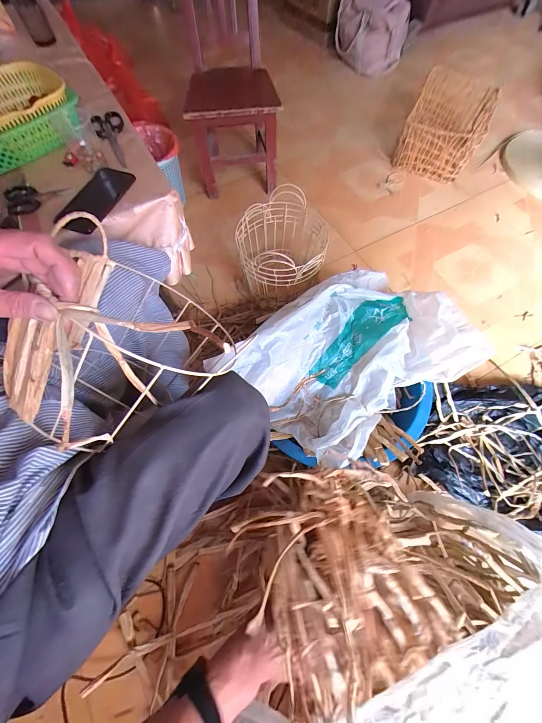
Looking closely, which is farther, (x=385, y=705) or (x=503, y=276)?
(x=503, y=276)

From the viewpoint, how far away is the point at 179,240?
0.605m

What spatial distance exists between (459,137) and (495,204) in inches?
11.40

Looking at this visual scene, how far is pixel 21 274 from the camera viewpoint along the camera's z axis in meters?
0.261

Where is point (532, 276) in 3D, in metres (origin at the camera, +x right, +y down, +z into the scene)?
(0.904, -0.292, 0.958)

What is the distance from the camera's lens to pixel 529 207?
3.608 ft

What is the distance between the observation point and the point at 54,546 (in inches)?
10.85

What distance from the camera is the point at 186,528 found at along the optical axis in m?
0.335

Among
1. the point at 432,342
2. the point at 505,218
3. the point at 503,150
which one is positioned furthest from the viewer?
the point at 503,150

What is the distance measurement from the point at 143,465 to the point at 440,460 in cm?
70.5

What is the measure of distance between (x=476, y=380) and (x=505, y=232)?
64.4 centimetres

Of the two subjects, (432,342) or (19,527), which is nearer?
(19,527)

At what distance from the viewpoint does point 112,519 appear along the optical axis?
0.920 ft

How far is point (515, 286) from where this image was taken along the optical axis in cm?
95.0

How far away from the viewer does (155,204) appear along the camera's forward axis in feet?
1.719

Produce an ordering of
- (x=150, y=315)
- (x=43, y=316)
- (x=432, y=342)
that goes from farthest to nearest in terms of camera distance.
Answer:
(x=432, y=342), (x=150, y=315), (x=43, y=316)

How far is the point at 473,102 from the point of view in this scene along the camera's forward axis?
1.181 metres

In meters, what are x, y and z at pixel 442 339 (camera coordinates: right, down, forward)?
(0.380, -0.049, 0.614)

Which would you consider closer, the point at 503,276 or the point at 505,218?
the point at 503,276

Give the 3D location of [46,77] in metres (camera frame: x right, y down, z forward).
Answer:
(-0.455, -0.574, 0.561)

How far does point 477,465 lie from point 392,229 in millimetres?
842

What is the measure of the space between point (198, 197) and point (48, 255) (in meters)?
1.138

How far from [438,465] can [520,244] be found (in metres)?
0.899
